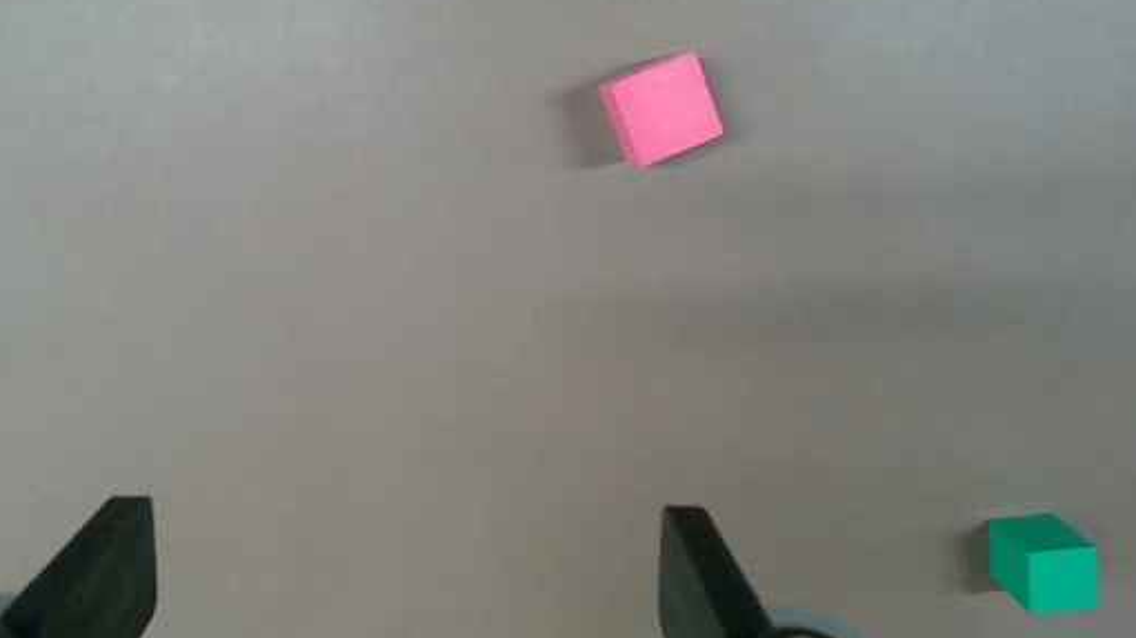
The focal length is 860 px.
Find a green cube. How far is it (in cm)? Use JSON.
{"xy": [1041, 561], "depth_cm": 62.6}
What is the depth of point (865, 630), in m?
0.692
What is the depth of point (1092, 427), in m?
0.659
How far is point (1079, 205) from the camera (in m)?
0.632
